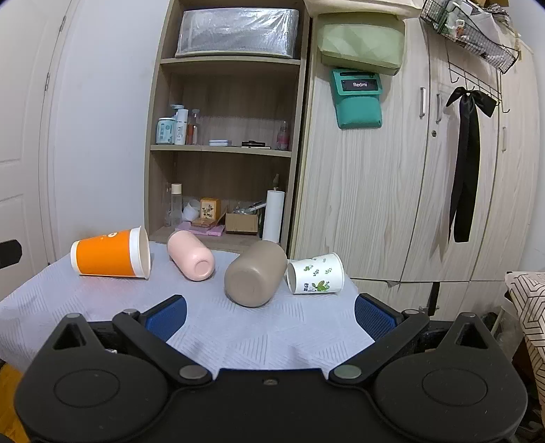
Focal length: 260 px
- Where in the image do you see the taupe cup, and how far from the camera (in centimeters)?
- [256, 273], 34 centimetres
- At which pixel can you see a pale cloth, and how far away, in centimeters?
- [273, 327], 32 centimetres
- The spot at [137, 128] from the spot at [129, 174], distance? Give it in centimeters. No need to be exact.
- 23 centimetres
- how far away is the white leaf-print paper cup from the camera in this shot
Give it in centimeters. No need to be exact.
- 40 centimetres
